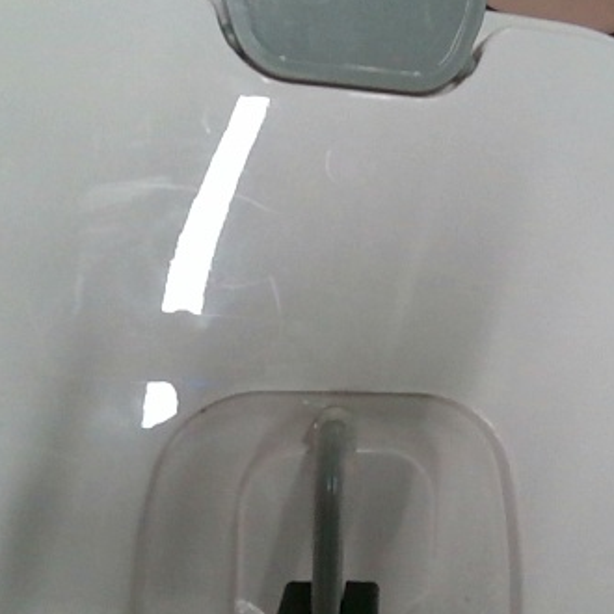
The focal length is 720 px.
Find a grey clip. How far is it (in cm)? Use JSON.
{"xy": [348, 17], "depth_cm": 15.9}
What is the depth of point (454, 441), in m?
0.191
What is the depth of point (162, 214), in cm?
16.8
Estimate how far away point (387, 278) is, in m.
0.182
